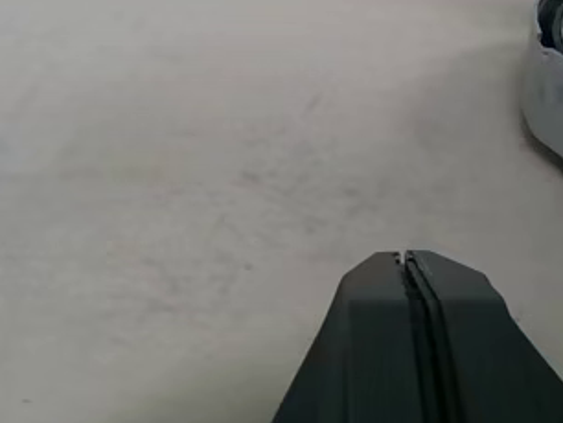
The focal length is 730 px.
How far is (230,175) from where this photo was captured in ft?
0.566

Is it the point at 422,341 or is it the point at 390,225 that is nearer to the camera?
the point at 422,341

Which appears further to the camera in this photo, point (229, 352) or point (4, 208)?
point (4, 208)

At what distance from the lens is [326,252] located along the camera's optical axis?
0.149 metres

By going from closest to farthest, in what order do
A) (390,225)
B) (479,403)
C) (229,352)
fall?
(479,403) < (229,352) < (390,225)

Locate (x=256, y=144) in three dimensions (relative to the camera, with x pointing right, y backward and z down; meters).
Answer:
(-0.006, -0.181, -0.017)

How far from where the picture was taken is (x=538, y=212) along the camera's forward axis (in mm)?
154

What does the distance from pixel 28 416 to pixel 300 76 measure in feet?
0.385

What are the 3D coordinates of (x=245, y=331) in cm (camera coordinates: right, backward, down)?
(-0.6, -13.5, 2.2)

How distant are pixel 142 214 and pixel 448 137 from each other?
76mm

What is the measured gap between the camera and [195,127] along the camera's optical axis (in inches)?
7.47

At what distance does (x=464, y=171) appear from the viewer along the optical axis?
0.547 ft

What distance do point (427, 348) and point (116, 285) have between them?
9.1 centimetres

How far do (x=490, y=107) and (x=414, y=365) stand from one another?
0.133 m

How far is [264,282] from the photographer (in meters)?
0.145

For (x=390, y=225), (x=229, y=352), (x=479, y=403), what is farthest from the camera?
(x=390, y=225)

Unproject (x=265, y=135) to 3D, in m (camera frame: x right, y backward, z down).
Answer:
(-0.004, -0.184, -0.019)

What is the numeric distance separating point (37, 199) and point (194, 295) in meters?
0.052

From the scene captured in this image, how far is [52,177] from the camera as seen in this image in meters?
0.179

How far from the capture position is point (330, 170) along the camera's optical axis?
0.171m

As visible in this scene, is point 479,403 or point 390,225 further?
point 390,225

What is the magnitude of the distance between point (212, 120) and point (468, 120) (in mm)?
66

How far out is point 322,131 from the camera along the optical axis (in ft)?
0.601
